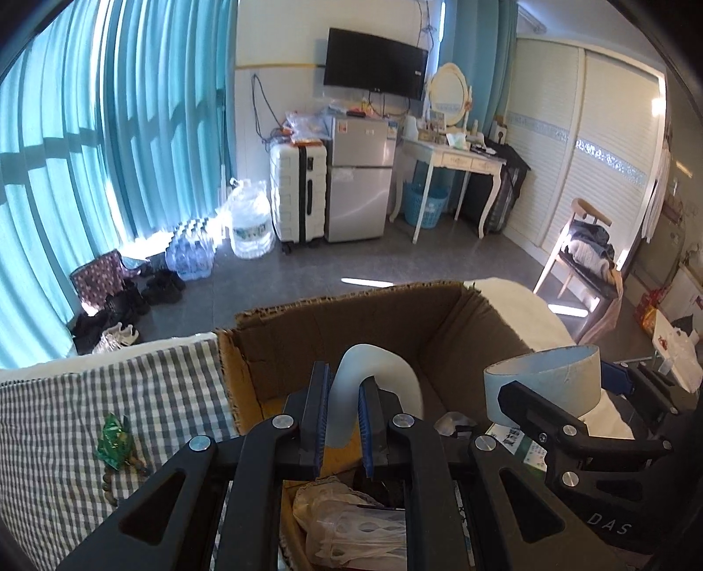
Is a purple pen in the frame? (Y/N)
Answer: N
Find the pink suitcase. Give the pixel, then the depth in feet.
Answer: I'd need a view that shows the pink suitcase, and this one doesn't.
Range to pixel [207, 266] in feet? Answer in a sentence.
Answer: Seen from the camera, pixel [207, 266] lies at a depth of 4.6 ft.
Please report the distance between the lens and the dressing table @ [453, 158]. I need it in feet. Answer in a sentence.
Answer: By my estimate, the dressing table @ [453, 158] is 4.9 ft from the camera.
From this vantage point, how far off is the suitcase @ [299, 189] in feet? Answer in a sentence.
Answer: By my estimate, the suitcase @ [299, 189] is 4.5 ft from the camera.
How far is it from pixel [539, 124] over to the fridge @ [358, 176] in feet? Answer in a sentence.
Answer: Taking depth into account, pixel [539, 124] and the fridge @ [358, 176] are 5.6 ft apart.
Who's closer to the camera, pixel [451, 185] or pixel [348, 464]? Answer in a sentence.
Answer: Of pixel [451, 185] and pixel [348, 464], nearest the camera position is pixel [348, 464].
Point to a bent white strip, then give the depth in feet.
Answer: [378, 369], 0.4 ft
